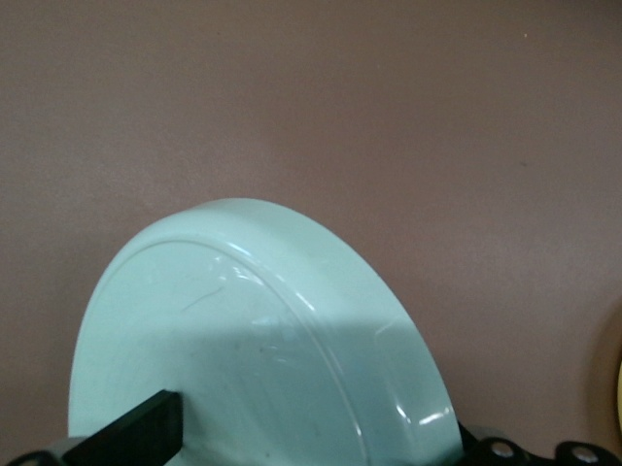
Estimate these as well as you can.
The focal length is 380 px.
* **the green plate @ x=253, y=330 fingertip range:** 7 cm
